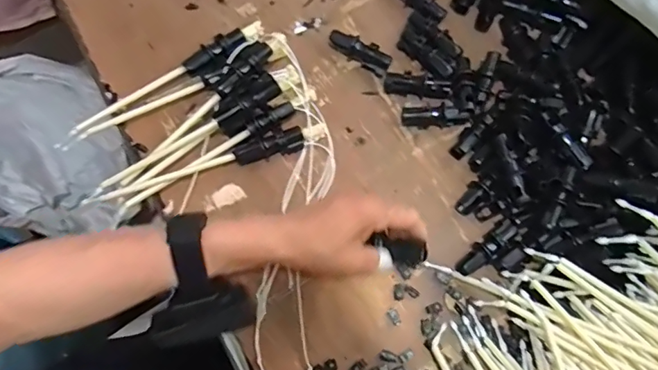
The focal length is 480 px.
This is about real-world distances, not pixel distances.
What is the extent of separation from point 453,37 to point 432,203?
0.600 feet

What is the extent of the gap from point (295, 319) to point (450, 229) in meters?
0.168

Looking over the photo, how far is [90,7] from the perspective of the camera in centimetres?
53.3

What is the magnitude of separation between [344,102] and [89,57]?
0.839ft

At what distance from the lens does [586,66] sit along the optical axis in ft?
1.608

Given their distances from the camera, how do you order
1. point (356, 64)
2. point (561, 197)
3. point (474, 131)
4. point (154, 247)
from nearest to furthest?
point (154, 247) < point (561, 197) < point (474, 131) < point (356, 64)

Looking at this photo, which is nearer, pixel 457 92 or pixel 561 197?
pixel 561 197

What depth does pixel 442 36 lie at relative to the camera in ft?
1.621

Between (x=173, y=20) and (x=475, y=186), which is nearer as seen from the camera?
(x=475, y=186)

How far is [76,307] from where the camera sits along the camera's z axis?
0.327 meters

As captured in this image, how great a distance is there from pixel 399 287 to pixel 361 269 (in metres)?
0.084

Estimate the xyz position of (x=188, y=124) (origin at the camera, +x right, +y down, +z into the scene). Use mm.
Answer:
(-126, -54, 457)

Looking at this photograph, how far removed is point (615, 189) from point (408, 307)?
21.4cm

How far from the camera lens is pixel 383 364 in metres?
0.408

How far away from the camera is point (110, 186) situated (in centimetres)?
44.0

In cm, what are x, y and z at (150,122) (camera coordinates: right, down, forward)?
(-17.0, -5.9, 48.3)

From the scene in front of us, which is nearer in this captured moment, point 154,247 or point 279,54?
point 154,247

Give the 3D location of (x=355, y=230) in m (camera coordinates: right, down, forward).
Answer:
(0.021, 0.035, 0.361)

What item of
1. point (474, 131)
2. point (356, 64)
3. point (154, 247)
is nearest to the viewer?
point (154, 247)

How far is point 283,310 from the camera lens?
42.5cm

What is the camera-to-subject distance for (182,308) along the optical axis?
341mm

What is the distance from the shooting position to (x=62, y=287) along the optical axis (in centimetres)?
31.6

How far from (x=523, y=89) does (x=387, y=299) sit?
0.830ft
